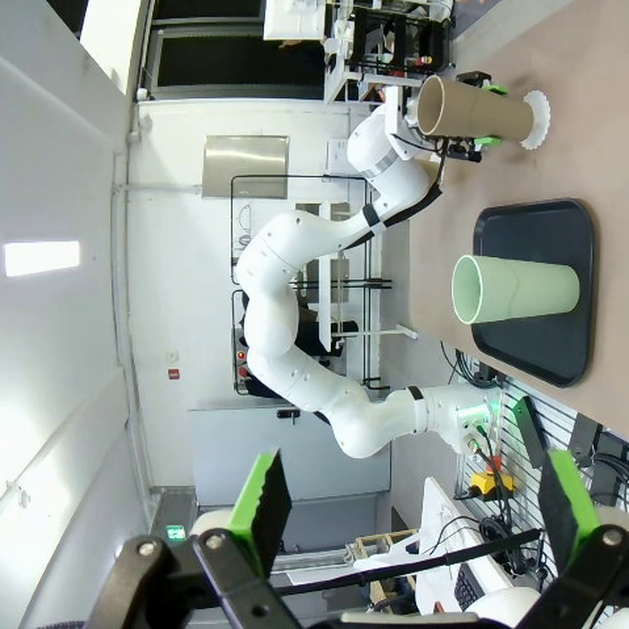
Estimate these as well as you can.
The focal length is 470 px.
[request] Could a parallel gripper set to 1.6 inches close around the cup at (x=494, y=288)?
[reply] no
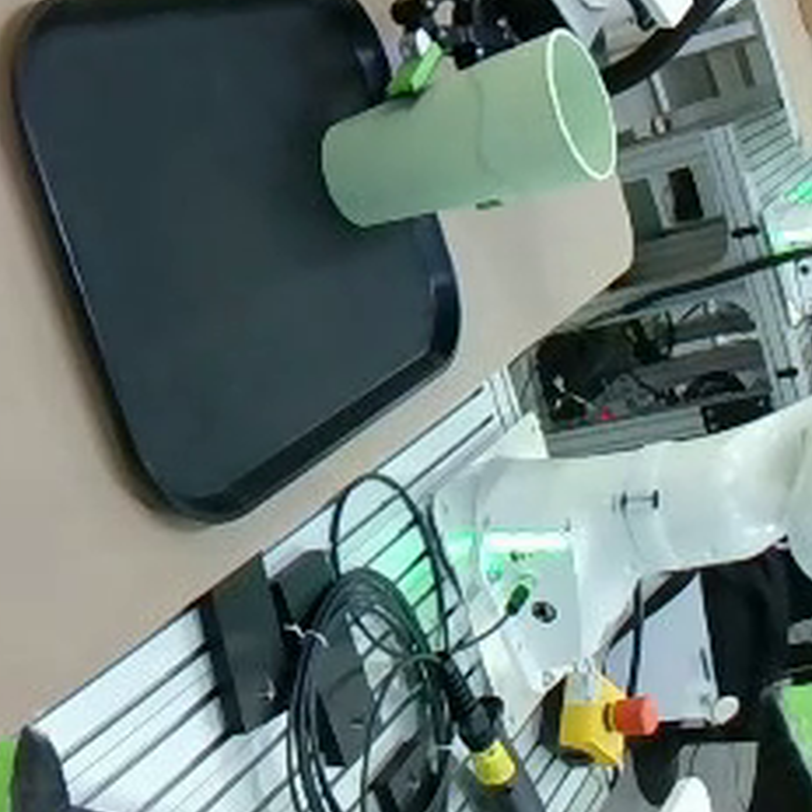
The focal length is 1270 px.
[request] Could a parallel gripper set to 1.4 inches close around the green cup at (x=519, y=124)?
[reply] no
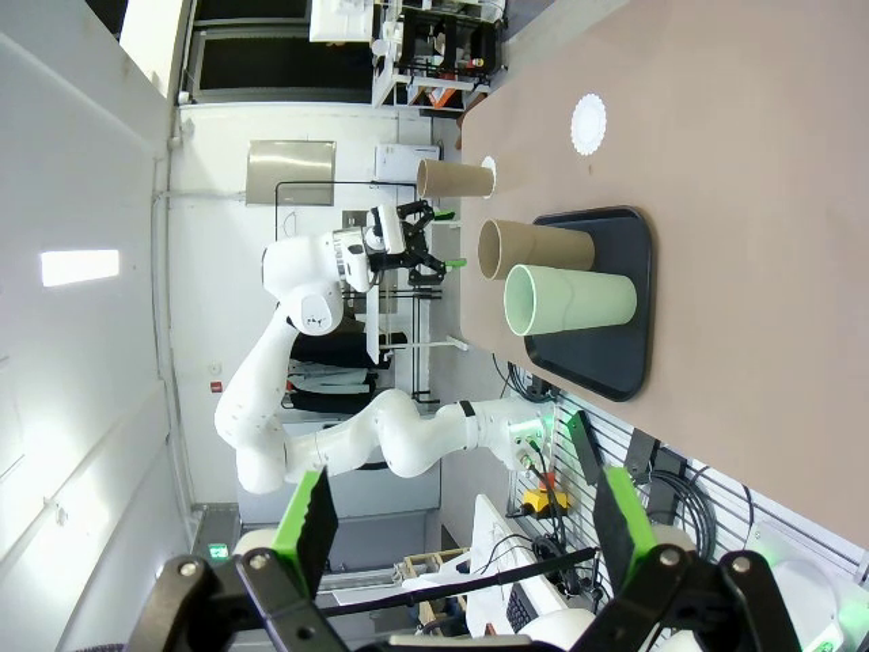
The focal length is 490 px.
[request] Could a parallel gripper set to 2 inches close around the mint cup at (x=547, y=299)?
[reply] no
